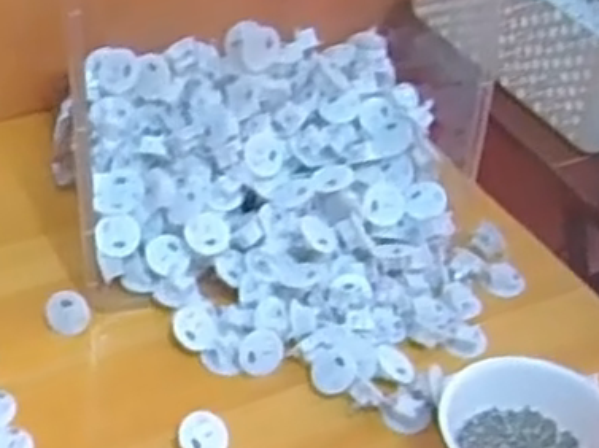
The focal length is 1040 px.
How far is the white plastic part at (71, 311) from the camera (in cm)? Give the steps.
Edges: (44, 313), (92, 313)
Physical size ≈ 3.4 cm
Size in pixels = 92 - 44 = 48 px
Distance = focal length · physical size / size in pixels = 1040 · 3.4 / 48 = 73.7 cm
